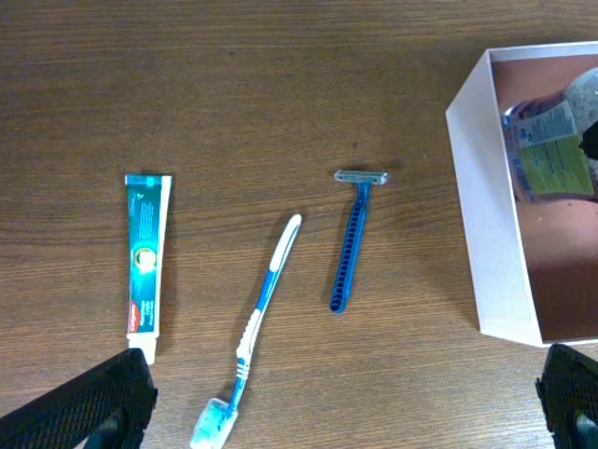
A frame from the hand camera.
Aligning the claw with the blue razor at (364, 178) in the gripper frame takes 12 mm to the right and 39 mm down.
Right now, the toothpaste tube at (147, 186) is 282 mm from the gripper tips.
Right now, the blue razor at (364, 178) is 245 mm from the gripper tips.
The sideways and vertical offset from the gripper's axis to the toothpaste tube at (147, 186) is 160 mm to the left and 40 mm down.
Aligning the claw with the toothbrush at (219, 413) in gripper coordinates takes 93 mm to the left and 177 mm down.
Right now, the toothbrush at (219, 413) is 238 mm from the gripper tips.
